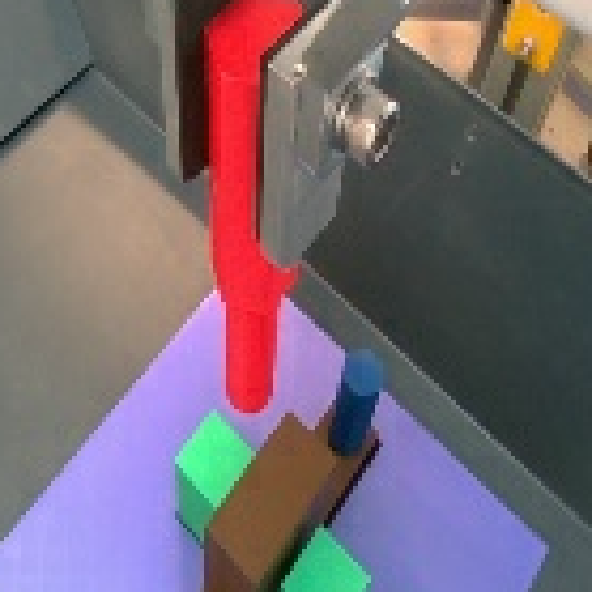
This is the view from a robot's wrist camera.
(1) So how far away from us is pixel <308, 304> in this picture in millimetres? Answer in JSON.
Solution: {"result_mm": 515}
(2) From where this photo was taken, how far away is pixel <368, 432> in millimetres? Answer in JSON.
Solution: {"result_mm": 398}
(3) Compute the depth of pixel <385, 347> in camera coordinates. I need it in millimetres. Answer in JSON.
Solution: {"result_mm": 506}
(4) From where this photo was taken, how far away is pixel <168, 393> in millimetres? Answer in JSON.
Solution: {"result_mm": 402}
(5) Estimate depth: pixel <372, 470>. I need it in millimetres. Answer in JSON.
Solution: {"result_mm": 397}
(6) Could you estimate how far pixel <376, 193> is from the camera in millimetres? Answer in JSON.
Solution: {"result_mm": 452}
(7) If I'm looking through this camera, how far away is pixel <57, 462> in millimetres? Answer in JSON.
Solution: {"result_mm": 430}
